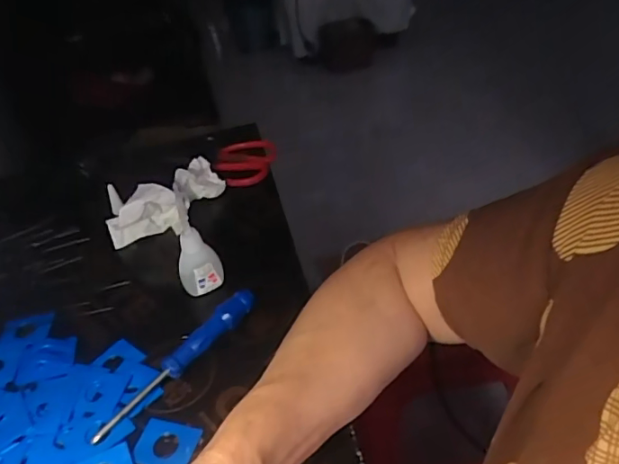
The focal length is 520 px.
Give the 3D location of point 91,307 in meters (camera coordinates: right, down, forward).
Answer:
(-0.189, 0.065, 0.452)

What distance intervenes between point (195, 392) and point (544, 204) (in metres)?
0.266

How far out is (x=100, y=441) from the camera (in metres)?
0.350

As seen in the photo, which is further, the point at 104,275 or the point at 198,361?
the point at 104,275

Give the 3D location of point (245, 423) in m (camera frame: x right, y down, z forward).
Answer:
(-0.034, 0.101, 0.274)

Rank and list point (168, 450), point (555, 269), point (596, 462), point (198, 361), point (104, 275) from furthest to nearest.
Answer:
point (104, 275) → point (198, 361) → point (168, 450) → point (555, 269) → point (596, 462)

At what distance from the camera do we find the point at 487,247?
308 mm

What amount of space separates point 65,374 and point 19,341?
6.6 cm

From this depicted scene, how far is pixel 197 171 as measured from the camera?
21.53 inches

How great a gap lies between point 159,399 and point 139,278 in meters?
0.144

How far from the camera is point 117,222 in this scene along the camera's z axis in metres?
0.491

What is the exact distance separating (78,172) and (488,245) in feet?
1.575

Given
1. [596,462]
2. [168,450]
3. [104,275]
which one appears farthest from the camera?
[104,275]

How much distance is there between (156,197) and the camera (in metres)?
0.480

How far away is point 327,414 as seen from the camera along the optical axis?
31.3 cm

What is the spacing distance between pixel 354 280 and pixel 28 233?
1.136ft

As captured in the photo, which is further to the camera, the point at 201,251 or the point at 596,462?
the point at 201,251

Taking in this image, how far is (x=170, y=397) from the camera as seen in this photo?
378 millimetres

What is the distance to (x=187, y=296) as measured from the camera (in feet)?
1.481

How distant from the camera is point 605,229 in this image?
0.246 meters

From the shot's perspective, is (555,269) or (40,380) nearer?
(555,269)

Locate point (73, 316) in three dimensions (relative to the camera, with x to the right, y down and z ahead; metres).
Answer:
(-0.201, 0.072, 0.443)

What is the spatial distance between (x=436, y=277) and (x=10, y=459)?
0.312 m
